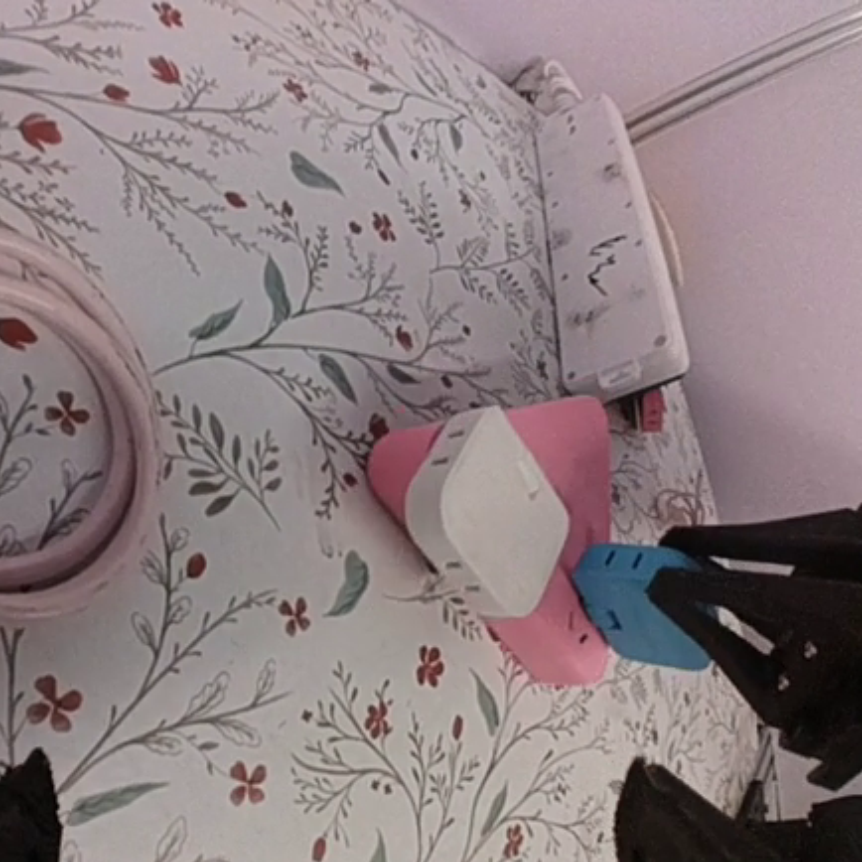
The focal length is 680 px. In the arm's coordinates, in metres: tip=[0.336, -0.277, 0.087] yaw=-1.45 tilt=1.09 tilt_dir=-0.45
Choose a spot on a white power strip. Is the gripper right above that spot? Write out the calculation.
White power strip: at (622, 338)
Spot straight below the gripper: (93, 773)
Error right in the image ≈ 0.275 m
Error up in the image ≈ 0.232 m
Image right, in the arm's axes = (cos(yaw), sin(yaw)) = (cos(-1.45), sin(-1.45)) = (0.121, -0.993)
Image up, in the arm's axes = (-sin(yaw), cos(yaw)) = (0.993, 0.121)
Move = error right × image right + error up × image up = 0.275 × (0.121, -0.993) + 0.232 × (0.993, 0.121) = (0.264, -0.245) m
Goal = tip + move = (0.336, -0.277) + (0.264, -0.245) = (0.600, -0.522) m
Length of the move = √(0.264² + (-0.245)²) = 0.360 m
Lined up (within 0.02 m)? 0.360 ≥ 0.02, so no
